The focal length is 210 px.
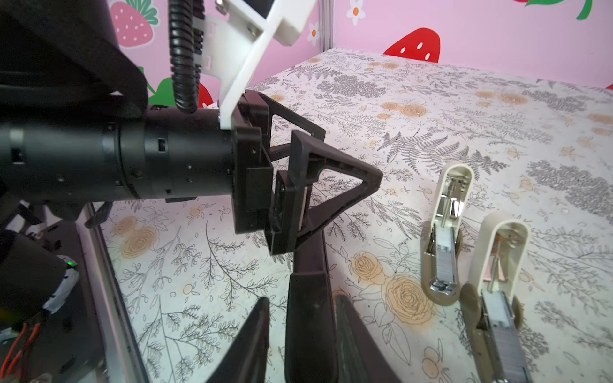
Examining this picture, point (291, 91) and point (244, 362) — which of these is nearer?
point (244, 362)

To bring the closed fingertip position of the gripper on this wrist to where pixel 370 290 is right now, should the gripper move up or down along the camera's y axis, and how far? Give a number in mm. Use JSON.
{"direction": "down", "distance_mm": 36}

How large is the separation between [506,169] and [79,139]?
40.0 cm

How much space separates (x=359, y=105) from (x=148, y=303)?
417mm

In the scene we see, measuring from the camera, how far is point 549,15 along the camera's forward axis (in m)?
0.394

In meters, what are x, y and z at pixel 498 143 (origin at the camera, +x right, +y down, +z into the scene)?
(0.277, -0.055, 0.303)

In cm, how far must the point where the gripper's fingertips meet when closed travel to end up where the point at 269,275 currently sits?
12.2

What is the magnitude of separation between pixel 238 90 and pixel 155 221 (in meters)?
0.231

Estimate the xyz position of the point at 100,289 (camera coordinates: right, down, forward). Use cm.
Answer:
(-20.3, 9.8, 21.5)

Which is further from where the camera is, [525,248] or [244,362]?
[525,248]

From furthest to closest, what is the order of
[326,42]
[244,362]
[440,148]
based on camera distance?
[326,42]
[440,148]
[244,362]

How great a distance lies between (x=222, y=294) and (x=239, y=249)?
1.76 inches

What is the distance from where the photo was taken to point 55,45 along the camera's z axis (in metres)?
0.083

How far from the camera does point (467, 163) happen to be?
11.10 inches

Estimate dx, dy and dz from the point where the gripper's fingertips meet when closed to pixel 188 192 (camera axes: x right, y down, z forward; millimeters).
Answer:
(-71, -47, 41)

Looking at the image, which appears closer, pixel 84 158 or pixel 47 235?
pixel 84 158

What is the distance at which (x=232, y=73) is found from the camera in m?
0.128

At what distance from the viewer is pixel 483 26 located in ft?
1.514

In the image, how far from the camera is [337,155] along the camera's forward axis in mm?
118

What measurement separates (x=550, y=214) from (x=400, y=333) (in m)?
0.204

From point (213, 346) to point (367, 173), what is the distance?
6.91 inches

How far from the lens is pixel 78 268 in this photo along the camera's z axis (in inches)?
8.86

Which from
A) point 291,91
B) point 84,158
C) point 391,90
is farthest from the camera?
point 291,91

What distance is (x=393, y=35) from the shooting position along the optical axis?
1.944ft

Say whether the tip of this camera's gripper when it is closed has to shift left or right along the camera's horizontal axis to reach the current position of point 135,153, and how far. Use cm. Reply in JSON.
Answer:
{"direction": "left", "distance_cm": 8.9}

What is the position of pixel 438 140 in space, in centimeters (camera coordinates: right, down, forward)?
(20.3, -6.3, 32.0)

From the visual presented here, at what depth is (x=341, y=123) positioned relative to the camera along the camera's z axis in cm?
38.1
